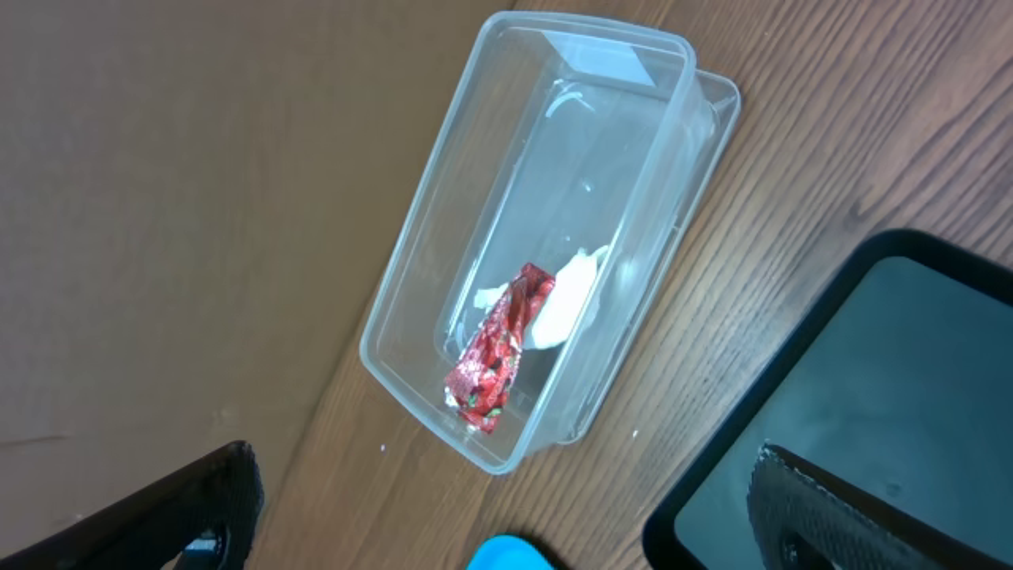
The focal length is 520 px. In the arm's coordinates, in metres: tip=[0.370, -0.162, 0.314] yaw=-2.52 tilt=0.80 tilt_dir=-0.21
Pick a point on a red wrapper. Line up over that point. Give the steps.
Red wrapper: pixel (499, 357)
Spot straight below the gripper: (765, 383)
Error right in the image ≈ -0.183 m
Error up in the image ≈ 0.016 m
Image right, in the arm's axes = (cos(yaw), sin(yaw)) = (cos(-2.52), sin(-2.52)) = (-0.813, -0.582)
Image up, in the arm's axes = (-sin(yaw), cos(yaw)) = (0.582, -0.813)
Move = error right * image right + error up * image up = -0.183 * (-0.813, -0.582) + 0.016 * (0.582, -0.813) = (0.158, 0.093) m
New position = tip + move = (0.370, -0.162) + (0.158, 0.093) = (0.528, -0.069) m
Distance to move = sqrt(0.158^2 + 0.093^2) = 0.183 m
Lined up before the move (within 0.02 m)? 0.183 >= 0.02, so no
